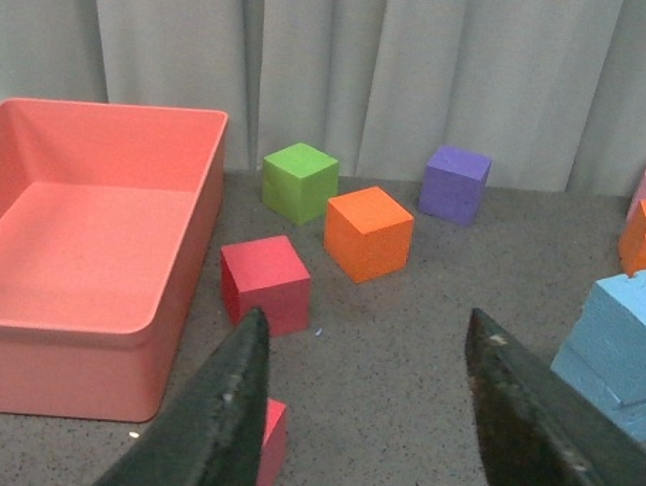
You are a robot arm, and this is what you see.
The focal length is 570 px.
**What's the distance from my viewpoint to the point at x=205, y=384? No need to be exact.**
8 cm, roughly.

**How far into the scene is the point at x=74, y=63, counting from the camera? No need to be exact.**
Depth: 64 cm.

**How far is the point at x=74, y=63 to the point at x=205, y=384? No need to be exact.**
~66 cm

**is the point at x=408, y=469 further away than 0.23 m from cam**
Yes.

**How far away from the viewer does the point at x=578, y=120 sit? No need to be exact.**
That's 66 cm.

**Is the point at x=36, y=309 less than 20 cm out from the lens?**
No.

